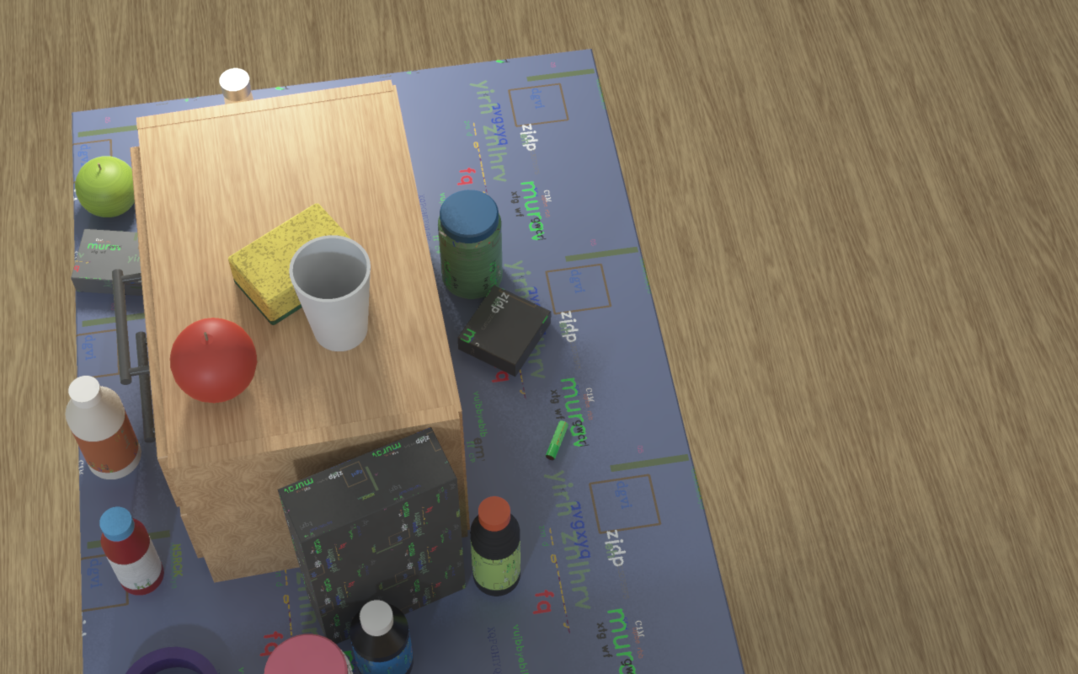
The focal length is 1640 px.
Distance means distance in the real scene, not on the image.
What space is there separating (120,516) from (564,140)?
71.4 cm

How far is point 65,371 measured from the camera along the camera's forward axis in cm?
288.3

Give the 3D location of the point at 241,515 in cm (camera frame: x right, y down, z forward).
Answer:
(-28.0, 16.8, 153.8)

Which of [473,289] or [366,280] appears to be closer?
[366,280]

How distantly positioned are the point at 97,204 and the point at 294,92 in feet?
0.948

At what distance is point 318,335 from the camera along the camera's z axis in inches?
58.56

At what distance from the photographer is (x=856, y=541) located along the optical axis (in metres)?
2.718

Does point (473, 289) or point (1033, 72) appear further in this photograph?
point (1033, 72)

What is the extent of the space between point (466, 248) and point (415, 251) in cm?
18.3

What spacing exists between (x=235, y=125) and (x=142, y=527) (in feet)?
1.346

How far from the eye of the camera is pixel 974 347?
292.1cm

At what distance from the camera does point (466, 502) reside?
162.7 cm

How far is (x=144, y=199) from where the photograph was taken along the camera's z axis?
1.596 meters

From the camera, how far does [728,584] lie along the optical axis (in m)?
2.675

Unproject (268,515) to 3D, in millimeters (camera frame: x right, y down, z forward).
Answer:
(-256, 169, 1549)

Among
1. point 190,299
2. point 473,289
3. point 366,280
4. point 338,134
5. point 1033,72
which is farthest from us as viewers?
point 1033,72

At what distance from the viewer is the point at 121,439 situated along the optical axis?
5.449 ft
